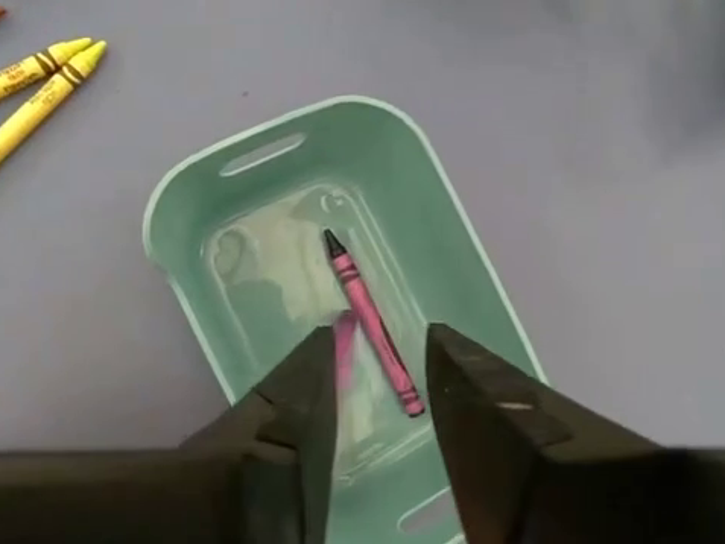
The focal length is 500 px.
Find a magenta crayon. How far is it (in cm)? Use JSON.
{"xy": [348, 272], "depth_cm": 22.2}
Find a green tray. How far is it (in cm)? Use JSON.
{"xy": [335, 167], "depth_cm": 21.9}
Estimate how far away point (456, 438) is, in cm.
8.3
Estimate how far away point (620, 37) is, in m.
0.27
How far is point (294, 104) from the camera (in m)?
0.23
